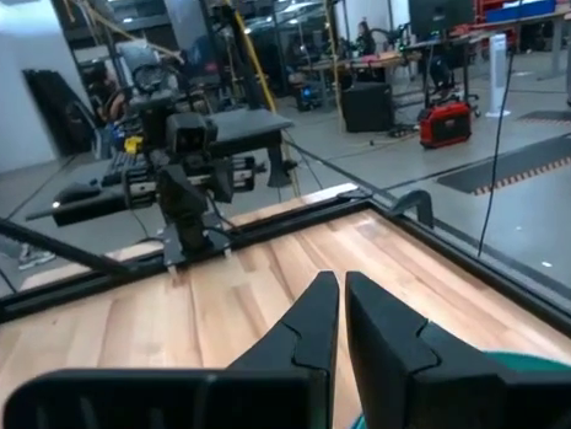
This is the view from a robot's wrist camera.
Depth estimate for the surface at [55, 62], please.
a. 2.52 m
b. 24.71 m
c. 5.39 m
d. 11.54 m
c

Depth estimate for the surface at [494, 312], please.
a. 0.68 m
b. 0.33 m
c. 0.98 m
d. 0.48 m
d

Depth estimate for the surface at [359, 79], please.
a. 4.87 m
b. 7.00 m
a

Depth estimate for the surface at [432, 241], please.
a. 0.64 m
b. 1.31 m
a

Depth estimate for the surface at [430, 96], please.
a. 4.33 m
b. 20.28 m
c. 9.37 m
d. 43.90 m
a

